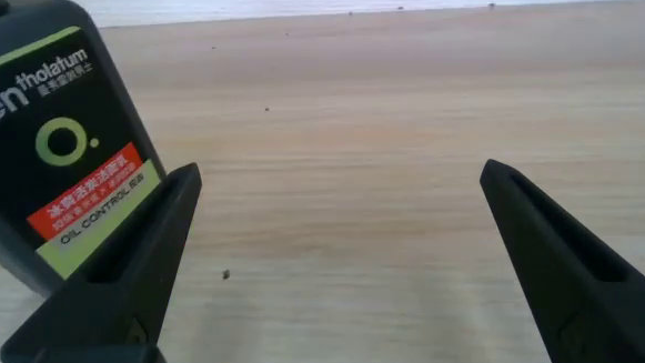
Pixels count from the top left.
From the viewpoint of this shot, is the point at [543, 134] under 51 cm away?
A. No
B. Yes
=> B
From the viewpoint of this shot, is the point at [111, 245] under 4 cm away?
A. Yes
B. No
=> B
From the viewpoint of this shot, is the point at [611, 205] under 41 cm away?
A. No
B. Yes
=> B
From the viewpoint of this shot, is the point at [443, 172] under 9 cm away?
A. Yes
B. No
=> B
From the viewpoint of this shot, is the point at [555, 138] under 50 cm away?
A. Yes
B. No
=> A
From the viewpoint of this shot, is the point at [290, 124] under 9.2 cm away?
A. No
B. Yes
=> A
